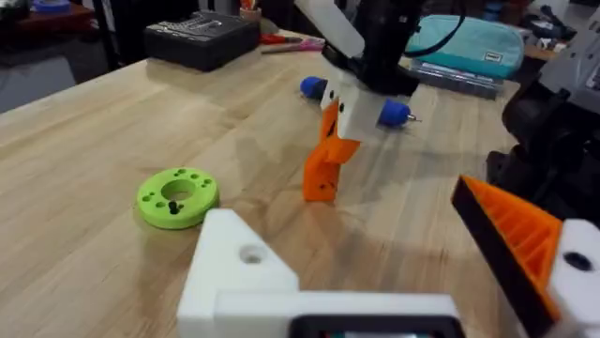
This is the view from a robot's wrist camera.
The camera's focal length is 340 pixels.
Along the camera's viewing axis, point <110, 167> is 17.4 in out.
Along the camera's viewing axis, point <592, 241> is 4.4 in out.
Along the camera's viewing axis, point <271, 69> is 29.6 in out.
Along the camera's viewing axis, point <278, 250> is 14.2 in out.
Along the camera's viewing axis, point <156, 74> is 26.8 in out.
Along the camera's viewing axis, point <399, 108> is 22.3 in out.
